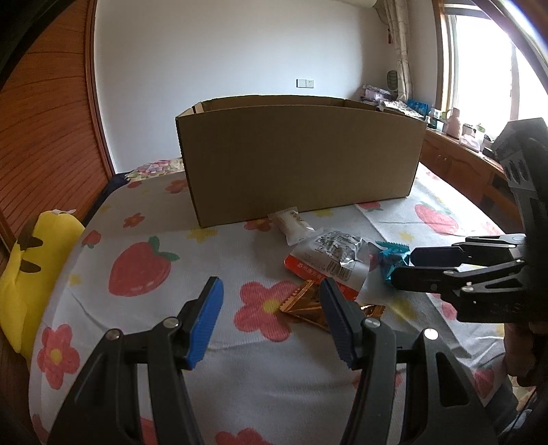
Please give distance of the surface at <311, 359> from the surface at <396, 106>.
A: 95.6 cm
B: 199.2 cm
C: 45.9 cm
B

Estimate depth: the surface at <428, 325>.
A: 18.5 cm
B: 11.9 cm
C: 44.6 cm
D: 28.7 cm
B

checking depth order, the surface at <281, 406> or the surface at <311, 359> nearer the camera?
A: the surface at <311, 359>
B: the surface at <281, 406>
B

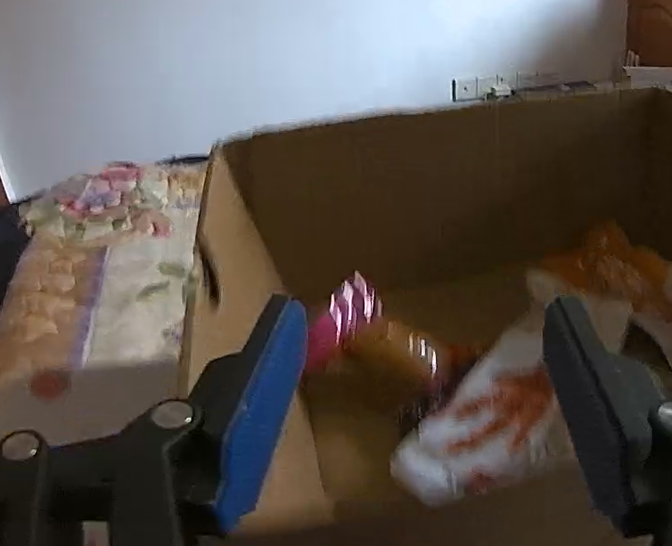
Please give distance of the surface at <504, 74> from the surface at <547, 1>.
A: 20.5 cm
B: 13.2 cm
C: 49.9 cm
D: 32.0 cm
D

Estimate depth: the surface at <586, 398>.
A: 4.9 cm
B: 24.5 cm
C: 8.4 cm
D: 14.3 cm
C

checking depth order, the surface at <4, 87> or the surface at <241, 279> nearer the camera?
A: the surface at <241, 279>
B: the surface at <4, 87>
A

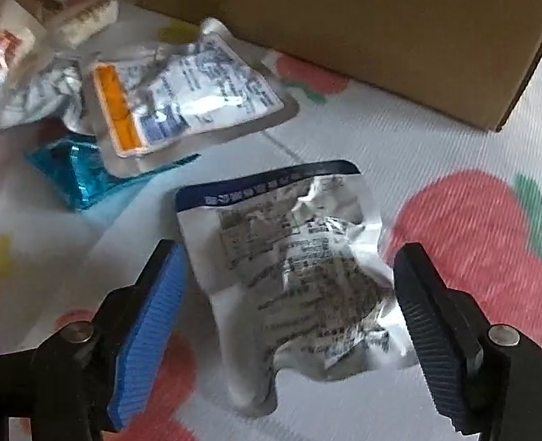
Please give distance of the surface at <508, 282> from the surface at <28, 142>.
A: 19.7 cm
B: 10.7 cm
A

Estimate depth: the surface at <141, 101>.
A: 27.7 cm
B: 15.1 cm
B

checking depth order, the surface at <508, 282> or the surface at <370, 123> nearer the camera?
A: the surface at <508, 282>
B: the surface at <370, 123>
A

